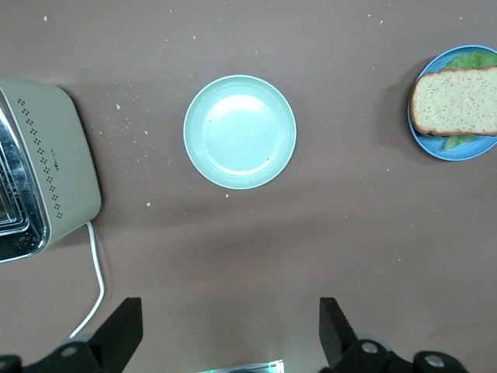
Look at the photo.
Q: Does the toaster fall inside the right half of the frame?
A: No
Q: Sweeping your eyes across from the left edge, would the toaster be seen before or after the midpoint?
A: Before
